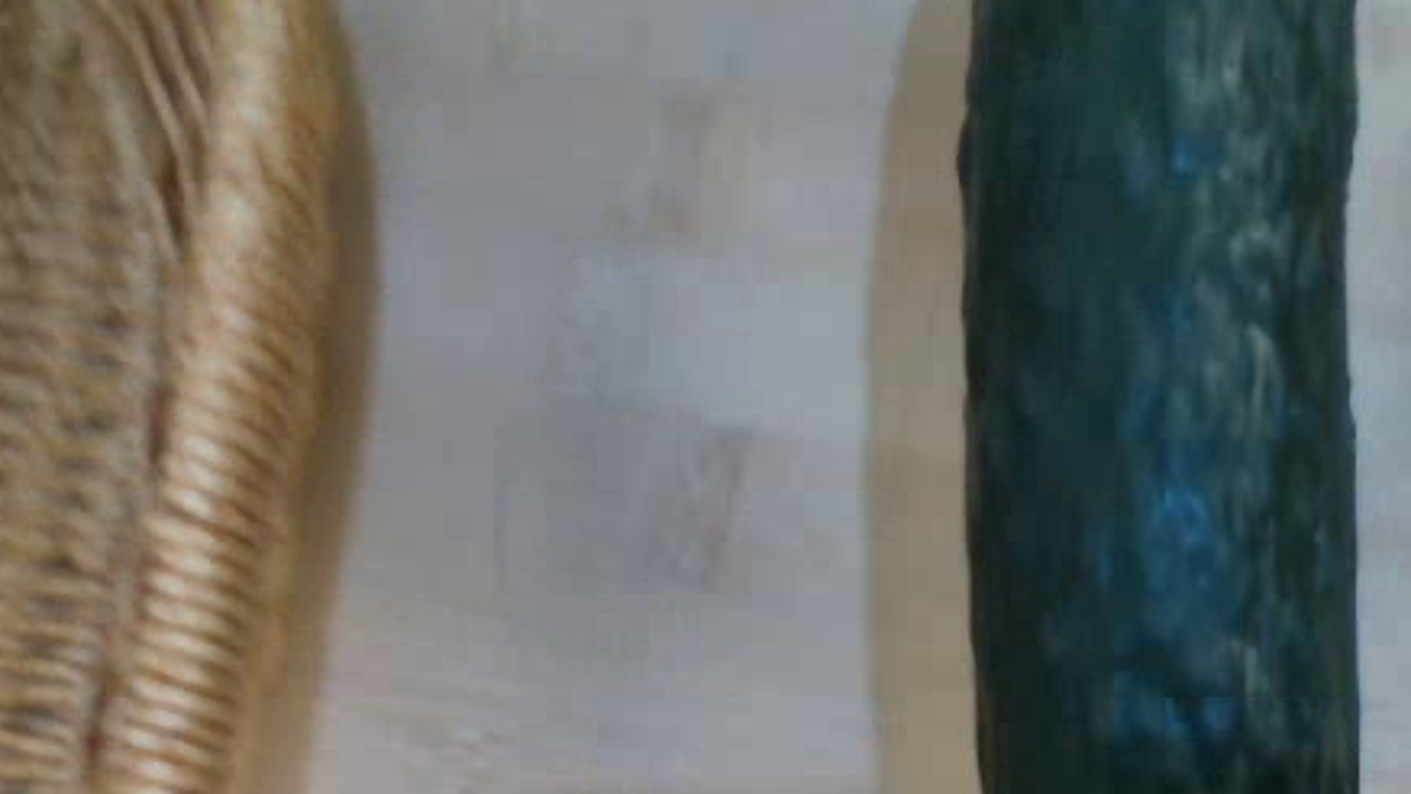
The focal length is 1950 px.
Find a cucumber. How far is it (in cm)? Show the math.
Position in the image: (1160, 130)
Edge pixels: (974, 578), (1355, 577)
Size in the image = sqrt((1355 - 974)^2 + (578 - 577)^2) = 381 px
True size ≈ 2.9 cm
Distance from the camera = focal length * true size / size in the image = 1950 * 2.9 / 381 = 14.8 cm
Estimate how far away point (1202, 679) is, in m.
0.147
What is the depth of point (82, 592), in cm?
27.5
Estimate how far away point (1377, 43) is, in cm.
27.3
